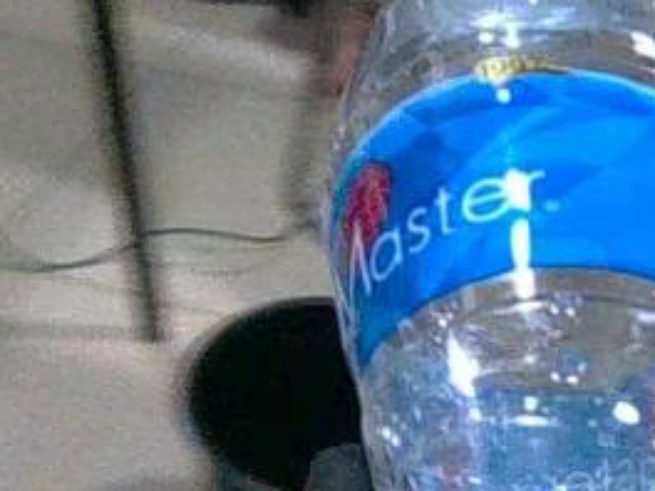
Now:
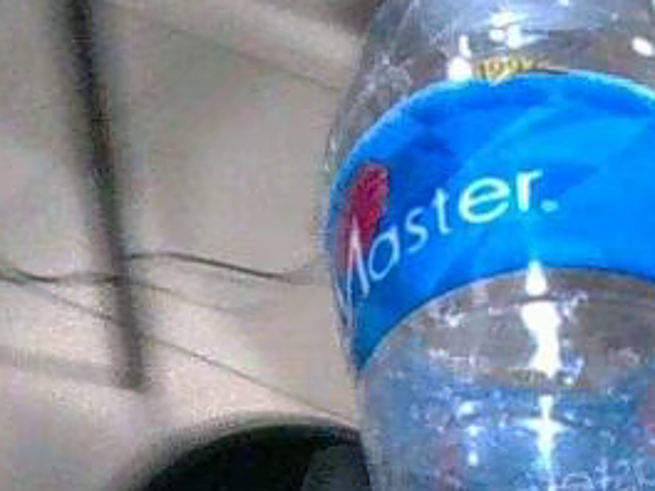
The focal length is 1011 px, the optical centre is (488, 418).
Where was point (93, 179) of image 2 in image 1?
[114, 152]
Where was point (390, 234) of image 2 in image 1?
on the gripper
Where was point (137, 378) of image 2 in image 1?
[155, 333]
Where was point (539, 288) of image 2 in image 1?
moved
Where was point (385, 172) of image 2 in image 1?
on the gripper
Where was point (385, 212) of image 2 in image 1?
on the gripper
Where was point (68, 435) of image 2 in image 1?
[105, 381]
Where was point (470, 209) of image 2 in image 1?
moved
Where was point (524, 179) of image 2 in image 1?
moved
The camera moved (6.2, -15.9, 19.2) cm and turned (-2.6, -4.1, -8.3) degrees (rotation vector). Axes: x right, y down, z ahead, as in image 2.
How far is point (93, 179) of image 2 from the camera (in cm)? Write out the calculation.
Match in image 1: (114, 152)
Lens distortion: small
Corrected for the turn = (114, 152) rotated by (2.6, 4.1, 8.3) degrees = (234, 63)
Disparity in x = 234 - 93 = 141 px
Pixels from centre = 234 - 488 = -254 px
Depth = (focal length · move right - pixels from centre · move ahead) / disparity = (1011 · 6.2 - (-254) · 19.2) / 141 = (6268.2 - (-4876.8)) / 141 = 11145 / 141 = 79.0 cm
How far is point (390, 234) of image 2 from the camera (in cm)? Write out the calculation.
Match in image 1: it moves with the camera, so can't triangulate
Depth ≈ 9.3 cm
